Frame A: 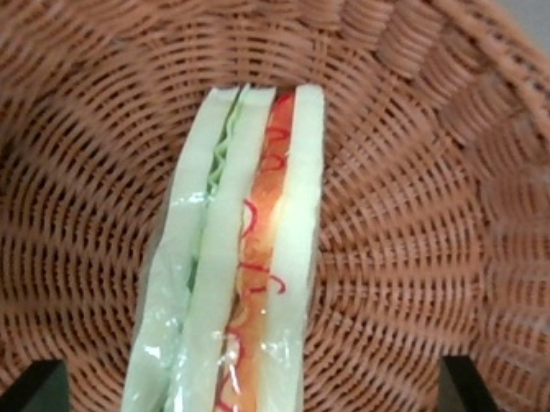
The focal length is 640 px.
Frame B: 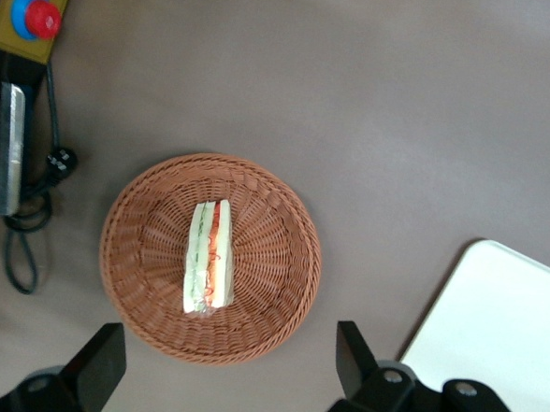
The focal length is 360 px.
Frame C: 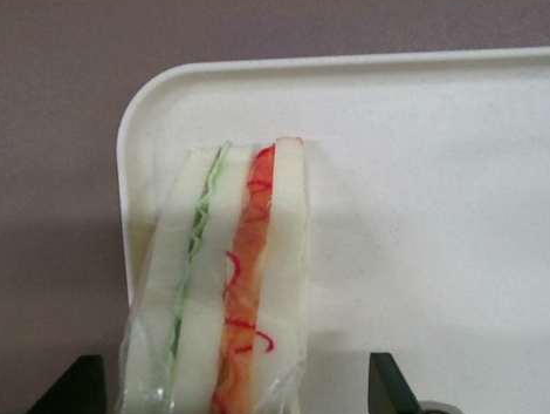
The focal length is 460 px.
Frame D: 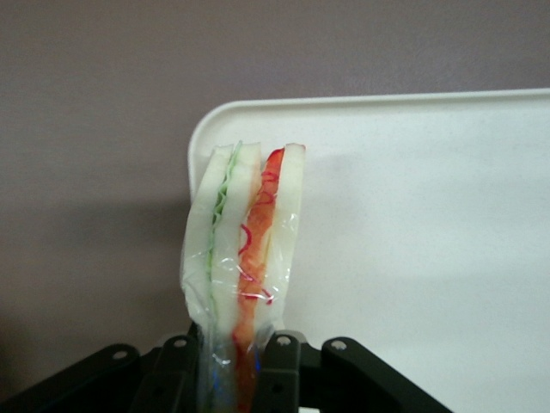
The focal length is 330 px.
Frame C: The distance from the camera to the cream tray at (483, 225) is 18.2 centimetres.
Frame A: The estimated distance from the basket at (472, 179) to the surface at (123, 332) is 16.4 centimetres.
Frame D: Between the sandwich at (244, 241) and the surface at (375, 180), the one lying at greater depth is the surface at (375, 180).
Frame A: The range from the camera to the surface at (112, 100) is 26.9 centimetres.
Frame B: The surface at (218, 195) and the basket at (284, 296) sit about 17.1 centimetres from each other.
